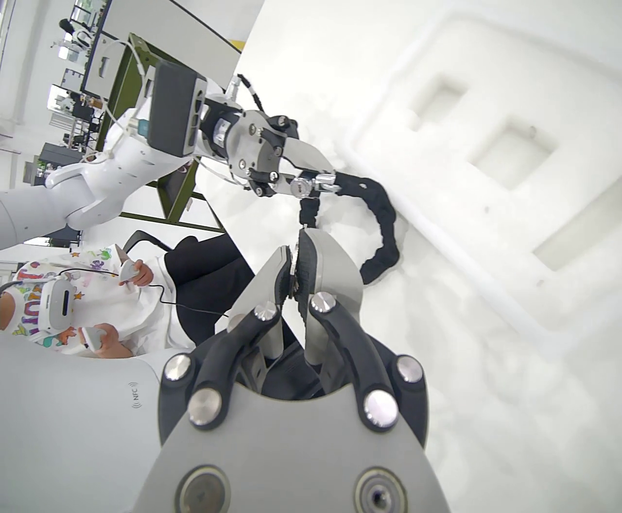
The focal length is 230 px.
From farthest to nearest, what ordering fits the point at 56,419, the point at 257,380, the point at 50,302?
1. the point at 50,302
2. the point at 56,419
3. the point at 257,380

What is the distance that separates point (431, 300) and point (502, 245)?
3.77 inches

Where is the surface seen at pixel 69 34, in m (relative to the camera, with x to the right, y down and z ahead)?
(-3.555, -3.354, 3.142)

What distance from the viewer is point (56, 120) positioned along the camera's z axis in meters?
3.58

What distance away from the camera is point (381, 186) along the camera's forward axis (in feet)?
0.80

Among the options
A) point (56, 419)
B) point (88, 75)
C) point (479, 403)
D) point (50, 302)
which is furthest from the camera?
point (88, 75)

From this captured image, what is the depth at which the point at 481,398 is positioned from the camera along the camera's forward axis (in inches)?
8.75

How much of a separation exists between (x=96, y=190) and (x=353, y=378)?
1.660 feet

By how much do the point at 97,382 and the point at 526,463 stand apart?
505 mm

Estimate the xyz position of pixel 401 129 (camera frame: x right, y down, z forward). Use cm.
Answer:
(11.5, -13.7, 25.8)

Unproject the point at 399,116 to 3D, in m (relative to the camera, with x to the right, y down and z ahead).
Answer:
(0.114, -0.154, 0.260)

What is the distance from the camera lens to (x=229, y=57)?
1852mm

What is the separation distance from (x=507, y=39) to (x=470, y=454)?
0.41 meters

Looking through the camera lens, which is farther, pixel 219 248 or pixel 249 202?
pixel 219 248

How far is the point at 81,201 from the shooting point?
1.356 ft

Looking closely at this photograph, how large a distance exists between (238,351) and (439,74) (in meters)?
0.32

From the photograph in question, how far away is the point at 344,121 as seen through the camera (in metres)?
0.35

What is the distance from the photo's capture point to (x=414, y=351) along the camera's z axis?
0.27m

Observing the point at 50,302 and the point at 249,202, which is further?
the point at 50,302

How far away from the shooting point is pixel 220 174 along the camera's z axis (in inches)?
22.24

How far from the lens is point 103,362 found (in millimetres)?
345

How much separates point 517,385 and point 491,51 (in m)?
0.32

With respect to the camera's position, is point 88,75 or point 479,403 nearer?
point 479,403
